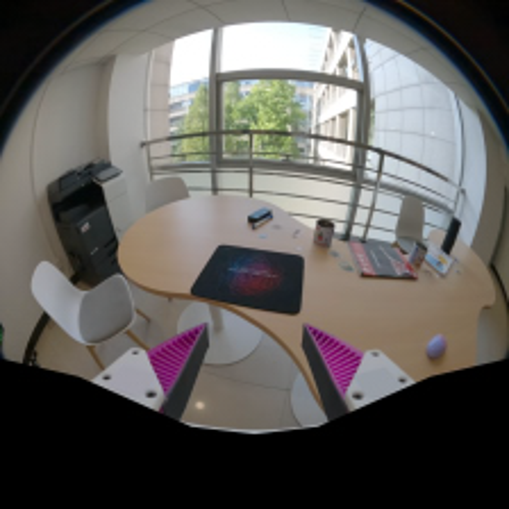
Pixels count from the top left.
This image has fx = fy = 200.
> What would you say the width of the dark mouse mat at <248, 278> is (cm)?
Maybe 29.5 cm.
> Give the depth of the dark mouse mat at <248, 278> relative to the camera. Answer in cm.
Roughly 57.1 cm.
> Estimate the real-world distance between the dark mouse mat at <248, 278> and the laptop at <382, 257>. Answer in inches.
Roughly 20.6 in.
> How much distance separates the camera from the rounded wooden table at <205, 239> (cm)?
Maybe 74.6 cm.
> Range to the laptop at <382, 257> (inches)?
Depth: 25.8 in.
